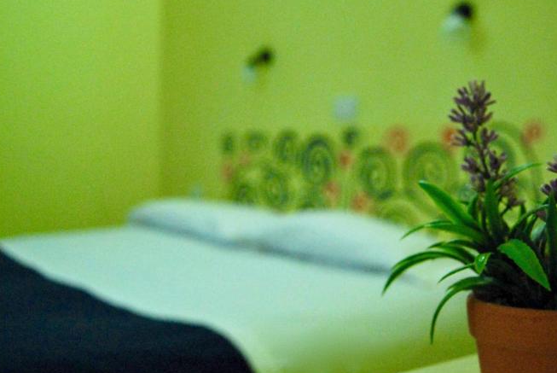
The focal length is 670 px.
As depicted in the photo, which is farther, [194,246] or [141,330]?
[194,246]

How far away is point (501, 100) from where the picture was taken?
6.53 ft

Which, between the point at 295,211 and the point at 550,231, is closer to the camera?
the point at 550,231

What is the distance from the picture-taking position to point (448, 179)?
222cm

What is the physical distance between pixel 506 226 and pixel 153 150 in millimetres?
2482

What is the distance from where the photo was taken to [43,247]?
2719mm

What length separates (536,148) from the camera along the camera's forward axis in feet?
6.18

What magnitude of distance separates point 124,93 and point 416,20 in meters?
1.14

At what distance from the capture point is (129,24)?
2340 millimetres

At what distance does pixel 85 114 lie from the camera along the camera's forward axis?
2.30 metres

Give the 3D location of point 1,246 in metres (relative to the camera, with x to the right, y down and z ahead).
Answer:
(-1.10, 0.24, 2.76)

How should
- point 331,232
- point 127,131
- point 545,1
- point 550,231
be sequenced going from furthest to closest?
point 127,131 > point 331,232 > point 545,1 > point 550,231

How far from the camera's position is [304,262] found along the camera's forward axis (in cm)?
235

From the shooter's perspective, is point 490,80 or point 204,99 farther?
point 204,99

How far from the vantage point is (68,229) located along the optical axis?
116 inches

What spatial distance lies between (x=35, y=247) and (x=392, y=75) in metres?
1.55

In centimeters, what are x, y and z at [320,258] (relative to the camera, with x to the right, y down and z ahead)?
(14, 24, 227)

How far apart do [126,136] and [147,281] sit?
2.98 feet

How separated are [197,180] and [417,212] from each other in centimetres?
177

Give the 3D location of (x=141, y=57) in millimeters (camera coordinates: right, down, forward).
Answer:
(-513, -483, 2562)

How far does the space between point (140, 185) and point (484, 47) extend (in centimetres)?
188

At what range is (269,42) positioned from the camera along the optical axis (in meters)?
3.24

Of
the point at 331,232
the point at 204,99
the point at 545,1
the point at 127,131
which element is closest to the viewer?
the point at 545,1
